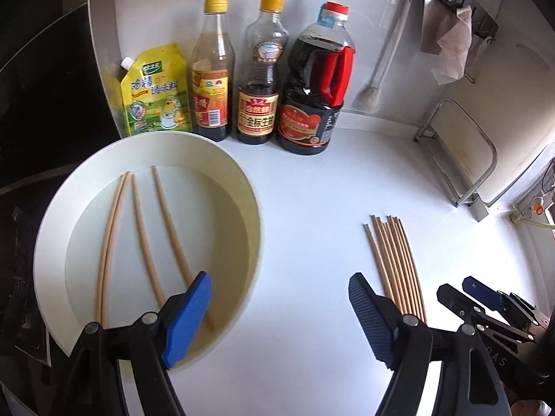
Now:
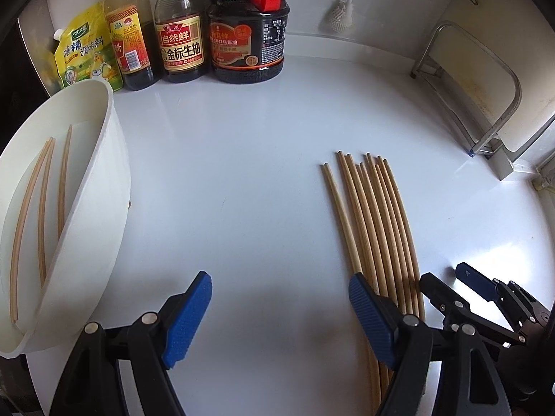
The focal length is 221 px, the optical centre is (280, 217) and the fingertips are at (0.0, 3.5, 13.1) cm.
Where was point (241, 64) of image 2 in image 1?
[305, 142]
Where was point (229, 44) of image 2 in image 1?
[301, 126]
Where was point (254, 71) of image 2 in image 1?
[313, 147]
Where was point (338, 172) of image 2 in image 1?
[373, 229]
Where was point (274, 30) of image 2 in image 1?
[333, 119]
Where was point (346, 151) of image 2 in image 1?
[377, 214]
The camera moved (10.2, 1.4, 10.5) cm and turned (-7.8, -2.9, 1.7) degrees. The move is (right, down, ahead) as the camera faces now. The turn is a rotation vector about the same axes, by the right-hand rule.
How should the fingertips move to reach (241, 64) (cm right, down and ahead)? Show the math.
In image 1: (305, 142)
Lens distortion: too large to triangulate
Depth ≈ 21.6 cm
Right of the camera ≈ -4.8 cm
Down from the camera ≈ -18.4 cm
Offset = (right, down, depth) - fingertips = (-4.8, -18.4, 21.6) - (0.0, 3.5, 13.1) = (-4.8, -21.9, 8.5) cm
Between the fingers? no
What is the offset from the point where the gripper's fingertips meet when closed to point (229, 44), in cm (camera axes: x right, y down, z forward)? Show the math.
In image 1: (301, 126)
Lens distortion: too large to triangulate
Depth ≈ 19.0 cm
Right of the camera ≈ -5.9 cm
Down from the camera ≈ -19.8 cm
Offset = (right, down, depth) - fingertips = (-5.9, -19.8, 19.0) - (0.0, 3.5, 13.1) = (-5.9, -23.3, 5.9) cm
Between the fingers? no
